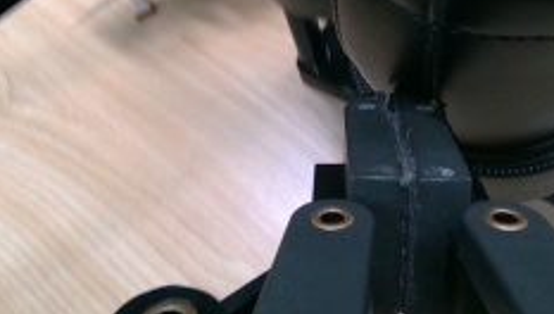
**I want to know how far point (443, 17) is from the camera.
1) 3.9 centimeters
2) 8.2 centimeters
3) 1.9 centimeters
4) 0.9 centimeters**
2) 8.2 centimeters

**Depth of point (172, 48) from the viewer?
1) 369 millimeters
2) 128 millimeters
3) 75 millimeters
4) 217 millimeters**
1) 369 millimeters

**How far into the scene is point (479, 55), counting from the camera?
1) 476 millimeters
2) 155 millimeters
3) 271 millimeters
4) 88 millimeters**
4) 88 millimeters

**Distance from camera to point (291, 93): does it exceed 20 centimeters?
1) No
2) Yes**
2) Yes

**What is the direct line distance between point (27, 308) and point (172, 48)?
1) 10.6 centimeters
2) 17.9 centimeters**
2) 17.9 centimeters

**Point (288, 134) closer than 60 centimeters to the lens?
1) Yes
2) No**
1) Yes

